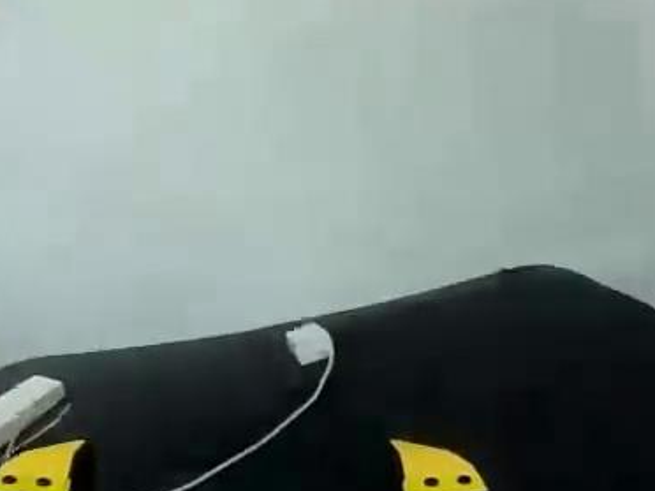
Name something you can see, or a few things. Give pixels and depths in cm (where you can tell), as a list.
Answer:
- cable (245, 451)
- charger (307, 342): 41.0 cm
- white power strip (2, 419): 28.3 cm

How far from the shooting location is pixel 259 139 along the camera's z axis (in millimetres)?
551

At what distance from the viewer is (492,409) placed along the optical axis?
24.2 cm

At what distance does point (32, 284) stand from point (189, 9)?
659 mm

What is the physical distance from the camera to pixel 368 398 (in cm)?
30.5

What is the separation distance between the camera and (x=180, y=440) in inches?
11.05

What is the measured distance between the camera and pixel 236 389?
1.224 ft

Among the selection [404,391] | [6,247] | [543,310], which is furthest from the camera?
[6,247]

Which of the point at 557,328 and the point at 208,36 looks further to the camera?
the point at 208,36

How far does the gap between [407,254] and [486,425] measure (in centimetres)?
35.4

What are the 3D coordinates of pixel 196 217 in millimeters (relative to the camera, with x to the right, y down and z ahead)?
(-212, -48, 577)

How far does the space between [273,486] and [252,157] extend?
0.47 m

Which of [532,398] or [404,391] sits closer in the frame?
[532,398]

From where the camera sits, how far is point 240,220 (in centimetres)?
57.3

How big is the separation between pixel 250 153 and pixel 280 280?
20.5 centimetres

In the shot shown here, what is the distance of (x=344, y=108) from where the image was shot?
0.54m

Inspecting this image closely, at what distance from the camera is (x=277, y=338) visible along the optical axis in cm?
52.3

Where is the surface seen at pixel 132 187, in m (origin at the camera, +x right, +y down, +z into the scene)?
(-0.332, -0.107, 0.576)
